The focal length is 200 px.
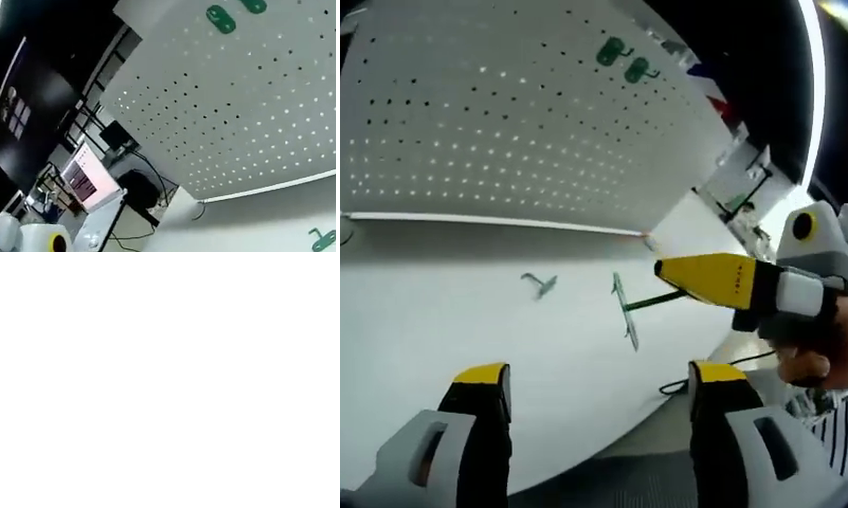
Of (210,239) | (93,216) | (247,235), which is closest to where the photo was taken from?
(247,235)

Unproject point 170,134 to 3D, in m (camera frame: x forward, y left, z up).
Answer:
(0.403, -0.006, -0.017)

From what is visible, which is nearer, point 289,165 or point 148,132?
point 289,165

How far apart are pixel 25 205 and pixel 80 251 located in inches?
208.13

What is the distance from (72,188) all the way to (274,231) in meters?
0.853

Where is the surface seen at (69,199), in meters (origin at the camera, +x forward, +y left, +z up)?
(3.961, 2.340, -1.612)

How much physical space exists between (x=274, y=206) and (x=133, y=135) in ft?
1.127

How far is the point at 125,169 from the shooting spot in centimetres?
282.8

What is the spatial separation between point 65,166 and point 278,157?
2.728 feet

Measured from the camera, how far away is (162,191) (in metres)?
2.679

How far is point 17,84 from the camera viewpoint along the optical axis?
0.539m

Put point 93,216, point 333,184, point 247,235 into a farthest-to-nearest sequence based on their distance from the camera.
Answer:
point 93,216 > point 247,235 > point 333,184

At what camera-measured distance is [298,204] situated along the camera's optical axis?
0.898 ft

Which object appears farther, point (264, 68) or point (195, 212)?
point (195, 212)

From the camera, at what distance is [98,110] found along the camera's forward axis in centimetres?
510.2

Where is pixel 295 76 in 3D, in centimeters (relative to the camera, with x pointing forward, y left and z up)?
(22.5, -17.1, 7.7)

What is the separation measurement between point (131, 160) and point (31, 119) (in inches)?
86.44

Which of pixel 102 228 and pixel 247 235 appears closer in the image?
pixel 247 235

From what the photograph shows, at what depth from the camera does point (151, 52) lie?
312 millimetres

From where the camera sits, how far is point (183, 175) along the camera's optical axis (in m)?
0.463

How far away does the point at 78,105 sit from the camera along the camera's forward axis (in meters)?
0.539

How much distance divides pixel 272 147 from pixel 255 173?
2.96 inches

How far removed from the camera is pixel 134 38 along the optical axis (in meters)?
3.538
